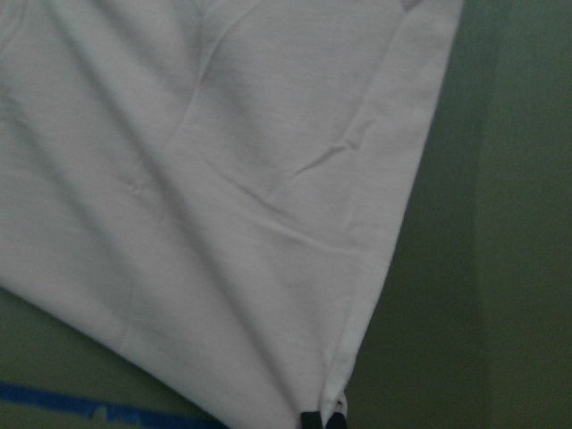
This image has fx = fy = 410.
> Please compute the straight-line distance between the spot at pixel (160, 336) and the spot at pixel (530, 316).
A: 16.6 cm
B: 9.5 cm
A: 16.6 cm
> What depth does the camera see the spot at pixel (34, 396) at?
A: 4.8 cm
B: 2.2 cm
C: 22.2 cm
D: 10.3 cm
C: 22.2 cm
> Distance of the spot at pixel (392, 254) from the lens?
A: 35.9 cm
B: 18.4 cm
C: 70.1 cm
B: 18.4 cm
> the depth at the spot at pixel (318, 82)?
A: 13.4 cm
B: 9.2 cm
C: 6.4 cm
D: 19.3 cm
D: 19.3 cm
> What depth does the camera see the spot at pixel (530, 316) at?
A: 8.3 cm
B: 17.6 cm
B: 17.6 cm
